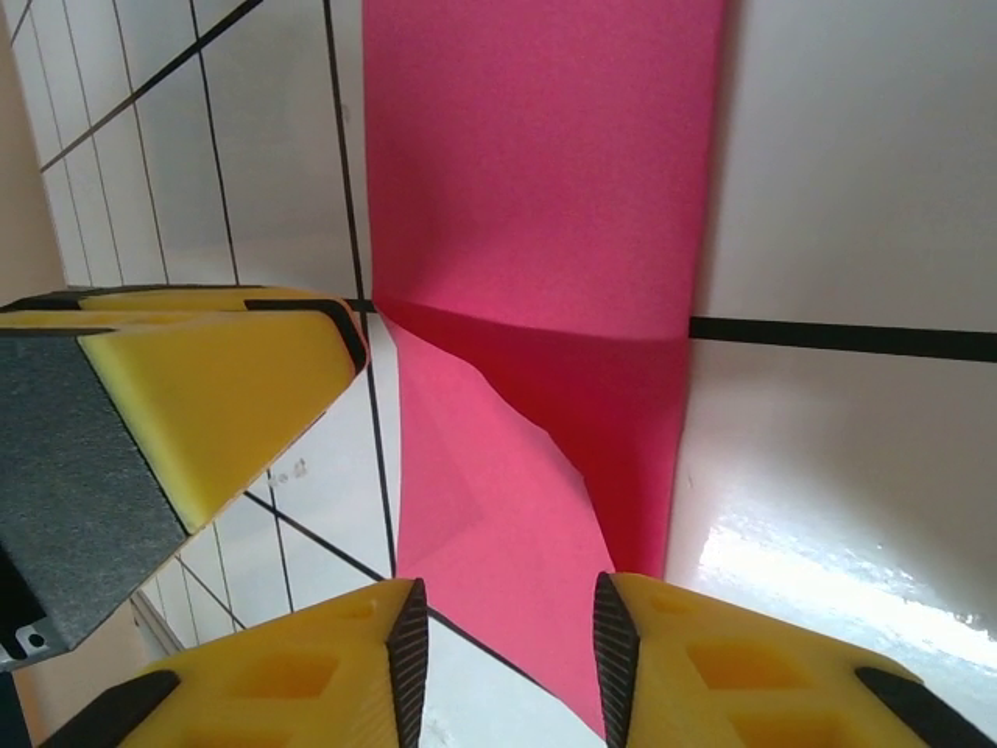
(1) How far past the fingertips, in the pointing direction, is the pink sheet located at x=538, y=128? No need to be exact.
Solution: 3 in.
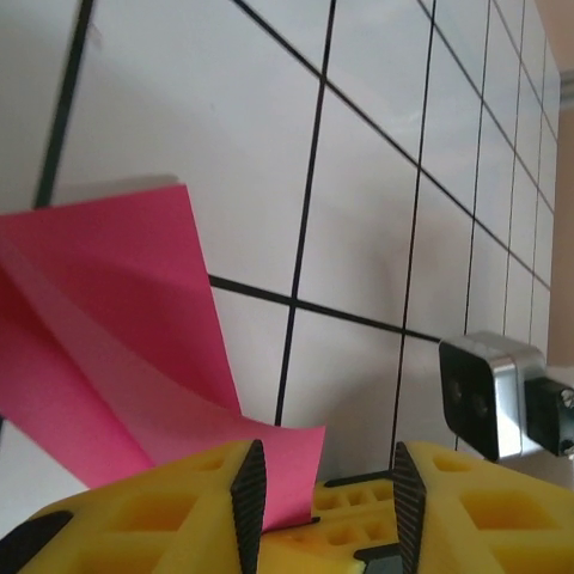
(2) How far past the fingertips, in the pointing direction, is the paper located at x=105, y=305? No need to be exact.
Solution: 2 in.
